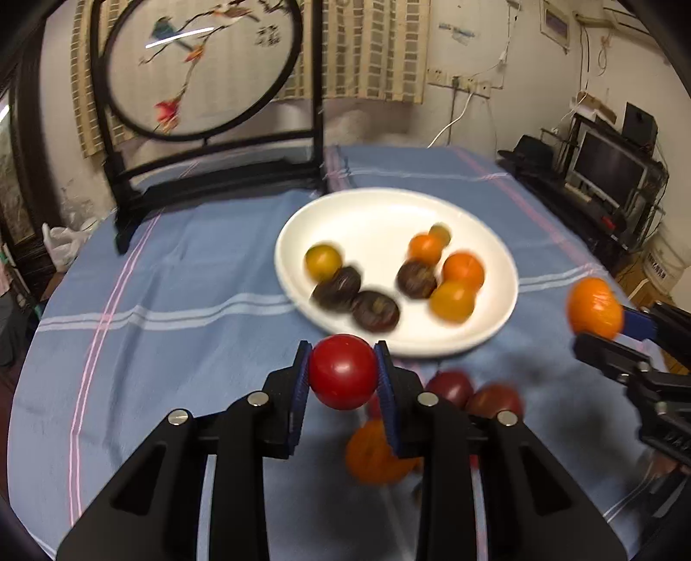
what is distance of the white plate at [389, 207] to the camera
[cm] Maybe 34.8 cm.
Which is at a greater distance from the camera, the glossy red tomato at [342, 371] or the spot at [305, 150]? The spot at [305, 150] is deeper.
Camera distance of the spot at [422, 120]? [cm] Looks like 95.2 cm.
What is the direct line distance between the glossy red tomato at [342, 371] and the white plate at [389, 207]? [cm] They're about 29.2 cm apart.
What depth does the camera see the spot at [268, 120] at? [cm] 86.4 cm, roughly.
The spot at [146, 275] is how far from the camera? [cm] Close to 26.8 cm.
